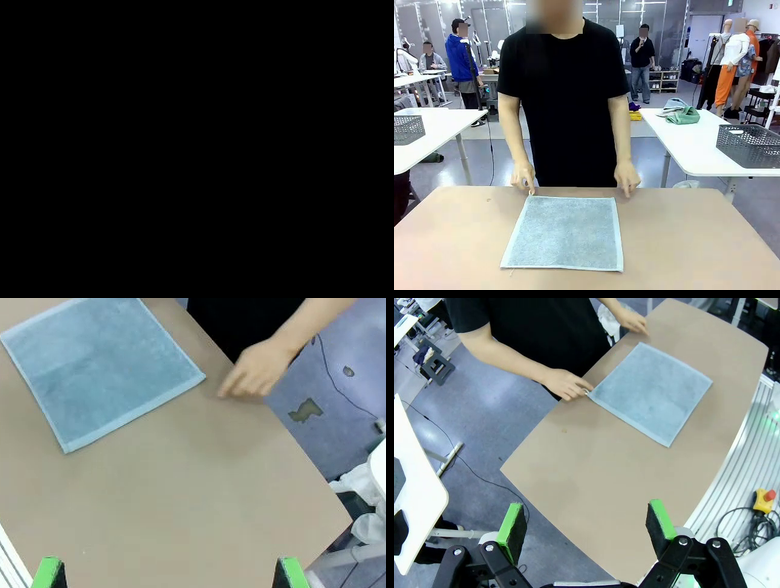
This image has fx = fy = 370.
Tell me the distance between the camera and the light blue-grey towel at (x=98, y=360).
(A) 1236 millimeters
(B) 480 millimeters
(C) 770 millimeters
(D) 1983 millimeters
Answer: (C) 770 millimeters
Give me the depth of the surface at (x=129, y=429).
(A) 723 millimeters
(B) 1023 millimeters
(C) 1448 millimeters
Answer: (A) 723 millimeters
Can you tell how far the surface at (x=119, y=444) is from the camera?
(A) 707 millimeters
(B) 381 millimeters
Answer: (A) 707 millimeters
